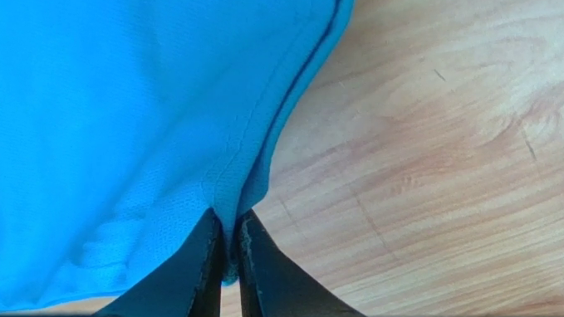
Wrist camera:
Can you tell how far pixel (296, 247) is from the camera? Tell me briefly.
Pixel (296, 247) lies at roughly 23.0cm from the camera.
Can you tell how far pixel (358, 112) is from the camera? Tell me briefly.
Pixel (358, 112) lies at roughly 19.6cm from the camera.
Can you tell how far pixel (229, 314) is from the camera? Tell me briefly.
Pixel (229, 314) lies at roughly 10.3cm from the camera.
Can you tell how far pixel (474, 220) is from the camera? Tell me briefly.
Pixel (474, 220) lies at roughly 20.8cm from the camera.
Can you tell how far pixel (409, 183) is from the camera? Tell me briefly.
Pixel (409, 183) lies at roughly 20.6cm from the camera.
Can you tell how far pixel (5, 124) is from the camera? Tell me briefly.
Pixel (5, 124) lies at roughly 21.5cm from the camera.
